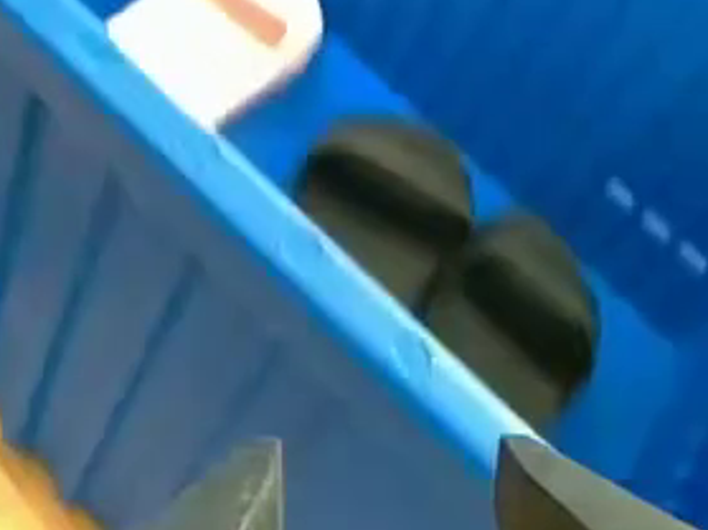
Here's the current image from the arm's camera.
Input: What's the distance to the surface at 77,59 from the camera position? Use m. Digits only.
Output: 0.201
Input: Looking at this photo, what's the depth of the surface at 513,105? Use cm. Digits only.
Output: 62.6
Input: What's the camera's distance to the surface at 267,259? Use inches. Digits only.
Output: 7.4
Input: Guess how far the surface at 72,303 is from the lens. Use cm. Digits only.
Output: 26.0
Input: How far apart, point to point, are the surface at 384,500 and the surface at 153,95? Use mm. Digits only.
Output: 117
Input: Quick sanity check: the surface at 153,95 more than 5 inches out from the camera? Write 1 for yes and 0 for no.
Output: 1
